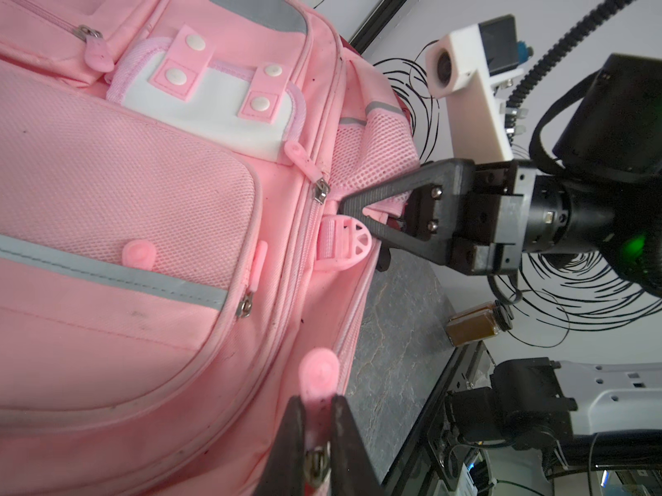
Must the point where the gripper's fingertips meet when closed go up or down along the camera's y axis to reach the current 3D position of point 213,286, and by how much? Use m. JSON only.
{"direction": "up", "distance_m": 0.034}

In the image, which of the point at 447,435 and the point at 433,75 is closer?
the point at 433,75

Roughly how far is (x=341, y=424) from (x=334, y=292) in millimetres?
98

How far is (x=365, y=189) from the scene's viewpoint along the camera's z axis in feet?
0.60

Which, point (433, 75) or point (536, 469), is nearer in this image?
point (433, 75)

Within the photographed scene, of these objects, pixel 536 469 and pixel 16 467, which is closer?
pixel 16 467

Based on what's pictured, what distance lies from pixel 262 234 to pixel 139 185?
6.5 cm

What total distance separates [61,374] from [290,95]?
7.42 inches

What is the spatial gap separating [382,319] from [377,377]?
87mm

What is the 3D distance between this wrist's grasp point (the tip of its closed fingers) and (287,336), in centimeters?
6.3

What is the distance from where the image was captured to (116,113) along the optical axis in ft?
0.43

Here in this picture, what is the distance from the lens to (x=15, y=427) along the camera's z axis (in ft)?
0.28

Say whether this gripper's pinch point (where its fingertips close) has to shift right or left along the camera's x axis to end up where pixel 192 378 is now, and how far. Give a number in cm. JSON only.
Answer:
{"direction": "left", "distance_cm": 5.5}

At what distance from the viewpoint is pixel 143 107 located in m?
0.15

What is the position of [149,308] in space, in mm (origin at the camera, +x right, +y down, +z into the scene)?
(-79, 25, 116)

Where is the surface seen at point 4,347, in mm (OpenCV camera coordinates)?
(-113, 32, 89)

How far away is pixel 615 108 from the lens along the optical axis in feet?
0.60

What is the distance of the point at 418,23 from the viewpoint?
0.67m

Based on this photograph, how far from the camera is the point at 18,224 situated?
0.351 ft

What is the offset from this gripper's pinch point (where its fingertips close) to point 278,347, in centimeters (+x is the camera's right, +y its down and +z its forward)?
(-2.3, -0.2, 5.2)

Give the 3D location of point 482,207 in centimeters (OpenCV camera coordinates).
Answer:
(9.4, -2.3, 17.9)

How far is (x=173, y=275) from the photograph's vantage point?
12.7cm

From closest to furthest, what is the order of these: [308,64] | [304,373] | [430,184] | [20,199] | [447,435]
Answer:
[304,373] → [20,199] → [430,184] → [308,64] → [447,435]

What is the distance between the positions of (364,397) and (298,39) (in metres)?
0.35

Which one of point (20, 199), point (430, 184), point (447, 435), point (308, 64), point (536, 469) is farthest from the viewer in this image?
point (536, 469)

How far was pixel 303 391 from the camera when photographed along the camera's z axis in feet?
0.26

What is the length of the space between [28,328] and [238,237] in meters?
0.09
